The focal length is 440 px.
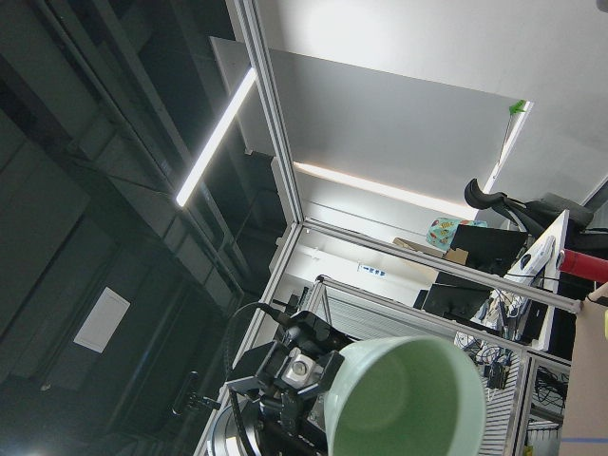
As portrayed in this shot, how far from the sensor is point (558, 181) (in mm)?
3689

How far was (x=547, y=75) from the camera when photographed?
2.901 m

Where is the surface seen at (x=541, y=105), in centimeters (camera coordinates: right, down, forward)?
(169.4, -86.3, 313.1)

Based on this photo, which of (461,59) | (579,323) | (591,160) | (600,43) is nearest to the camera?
(579,323)

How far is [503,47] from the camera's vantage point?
286.8 centimetres

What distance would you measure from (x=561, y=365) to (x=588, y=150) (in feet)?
7.048

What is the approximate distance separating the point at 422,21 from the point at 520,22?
0.606 m

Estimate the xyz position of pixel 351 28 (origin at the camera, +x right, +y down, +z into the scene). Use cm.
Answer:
(35.1, -145.5, 322.6)

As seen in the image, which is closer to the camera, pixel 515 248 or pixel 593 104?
pixel 515 248

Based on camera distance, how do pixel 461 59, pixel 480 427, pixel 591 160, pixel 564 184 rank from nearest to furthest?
pixel 480 427
pixel 461 59
pixel 591 160
pixel 564 184

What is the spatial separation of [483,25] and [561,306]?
7.039 ft

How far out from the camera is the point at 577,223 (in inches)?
95.94

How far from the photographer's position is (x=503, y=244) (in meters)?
2.137

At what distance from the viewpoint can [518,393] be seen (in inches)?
70.14

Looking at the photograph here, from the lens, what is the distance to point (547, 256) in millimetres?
2124

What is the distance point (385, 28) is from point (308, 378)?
3.250 meters

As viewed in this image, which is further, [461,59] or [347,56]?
[347,56]

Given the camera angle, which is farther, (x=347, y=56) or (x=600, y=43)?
(x=347, y=56)

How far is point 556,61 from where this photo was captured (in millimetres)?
2795

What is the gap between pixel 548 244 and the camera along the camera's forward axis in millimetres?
2133

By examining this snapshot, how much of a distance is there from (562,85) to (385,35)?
1248mm

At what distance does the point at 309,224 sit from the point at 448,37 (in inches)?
84.46

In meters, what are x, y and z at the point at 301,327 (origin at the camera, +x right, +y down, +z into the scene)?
(-0.003, 0.101, 0.440)
